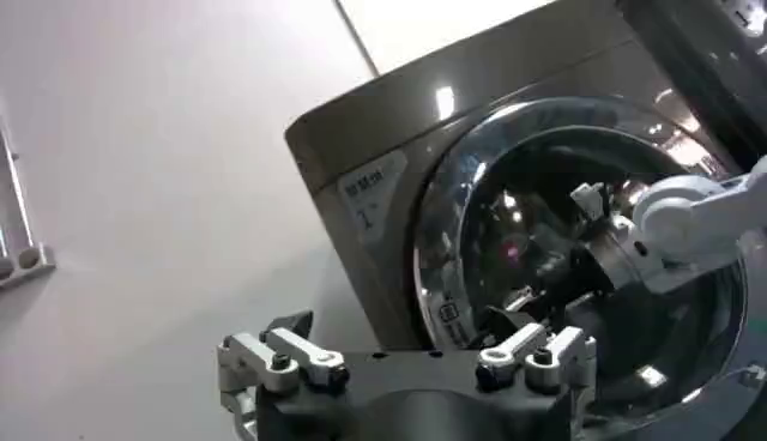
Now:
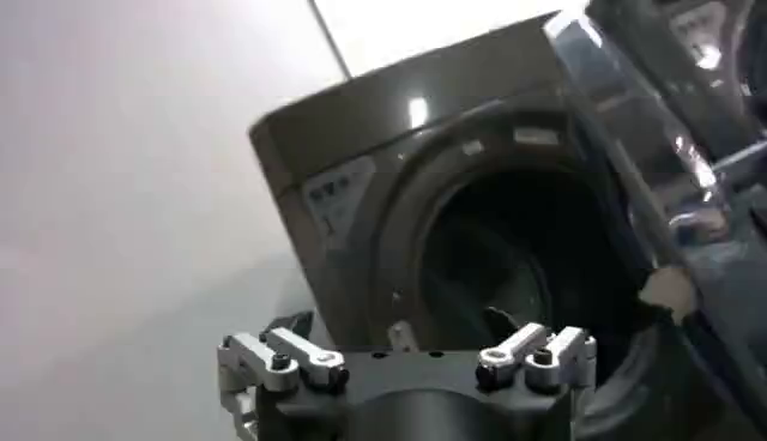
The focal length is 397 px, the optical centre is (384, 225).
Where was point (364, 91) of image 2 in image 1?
[391, 88]
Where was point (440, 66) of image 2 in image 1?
[464, 57]
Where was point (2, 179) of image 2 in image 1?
[68, 191]
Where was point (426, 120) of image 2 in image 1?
[454, 112]
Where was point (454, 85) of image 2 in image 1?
[480, 75]
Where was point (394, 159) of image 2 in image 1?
[424, 152]
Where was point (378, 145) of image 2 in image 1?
[408, 139]
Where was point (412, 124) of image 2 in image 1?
[440, 116]
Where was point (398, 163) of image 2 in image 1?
[428, 155]
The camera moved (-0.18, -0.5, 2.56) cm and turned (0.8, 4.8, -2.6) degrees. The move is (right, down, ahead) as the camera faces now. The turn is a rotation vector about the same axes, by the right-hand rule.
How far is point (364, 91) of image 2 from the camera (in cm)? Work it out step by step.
In image 1: (391, 88)
Lens distortion: small
With the camera's turn undone = (391, 88) rotated by (-0.8, -4.8, 2.6) degrees = (364, 94)
Parallax in y = 94 − 91 = 3 px, too small to triangulate
Estimated depth ≈ 65.8 cm
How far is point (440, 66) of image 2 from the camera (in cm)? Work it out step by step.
In image 1: (464, 57)
Lens distortion: small
With the camera's turn undone = (464, 57) rotated by (-0.8, -4.8, 2.6) degrees = (437, 69)
Parallax in x = 437 − 440 = -3 px, too small to triangulate
Estimated depth ≈ 70.2 cm
